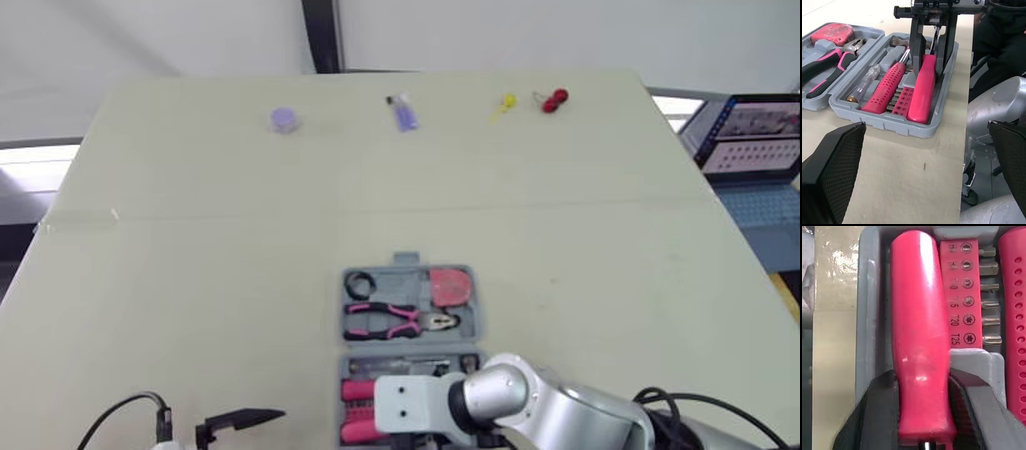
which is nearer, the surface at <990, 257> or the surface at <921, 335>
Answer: surface at <921, 335>
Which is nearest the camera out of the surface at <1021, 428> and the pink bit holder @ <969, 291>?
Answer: surface at <1021, 428>
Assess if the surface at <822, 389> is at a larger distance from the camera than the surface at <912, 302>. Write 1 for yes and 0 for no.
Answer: 1
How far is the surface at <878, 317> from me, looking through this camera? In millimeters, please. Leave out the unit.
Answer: 113
